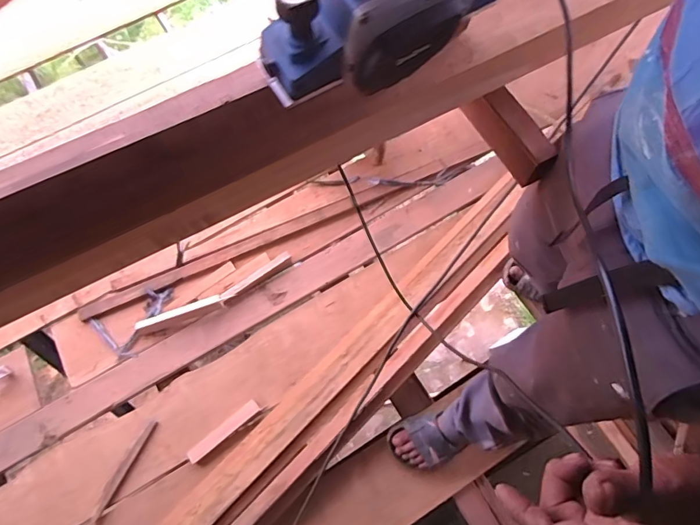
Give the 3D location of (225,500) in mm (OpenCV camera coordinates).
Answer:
(-270, 517, 1002)

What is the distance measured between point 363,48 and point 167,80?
1.225 meters

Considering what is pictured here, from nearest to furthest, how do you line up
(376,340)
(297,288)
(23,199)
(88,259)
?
(23,199) → (88,259) → (376,340) → (297,288)

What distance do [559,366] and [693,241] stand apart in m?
0.270

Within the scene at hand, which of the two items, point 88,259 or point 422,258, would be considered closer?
point 88,259

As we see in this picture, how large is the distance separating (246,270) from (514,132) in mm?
796

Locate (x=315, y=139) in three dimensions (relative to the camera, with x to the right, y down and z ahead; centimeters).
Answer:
(-4.1, -14.4, 54.0)

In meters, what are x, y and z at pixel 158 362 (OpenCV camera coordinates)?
(-0.477, 0.248, 1.151)

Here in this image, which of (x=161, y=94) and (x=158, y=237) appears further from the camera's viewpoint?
(x=161, y=94)

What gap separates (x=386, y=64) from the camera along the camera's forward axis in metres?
0.458

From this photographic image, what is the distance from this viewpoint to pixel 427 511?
1.023 meters

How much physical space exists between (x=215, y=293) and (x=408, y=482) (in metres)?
0.649

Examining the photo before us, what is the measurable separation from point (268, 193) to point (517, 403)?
484 millimetres

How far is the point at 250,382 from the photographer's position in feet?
3.733

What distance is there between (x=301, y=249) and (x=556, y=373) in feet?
2.652

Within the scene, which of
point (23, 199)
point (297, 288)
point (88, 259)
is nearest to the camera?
point (23, 199)

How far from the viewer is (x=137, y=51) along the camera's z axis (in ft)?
4.758

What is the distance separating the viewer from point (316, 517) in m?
1.000

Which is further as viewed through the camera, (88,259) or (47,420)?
(47,420)

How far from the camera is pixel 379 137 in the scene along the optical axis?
0.607 m

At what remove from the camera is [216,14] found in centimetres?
148.5

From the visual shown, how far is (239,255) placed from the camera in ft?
4.068

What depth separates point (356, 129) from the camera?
563 millimetres
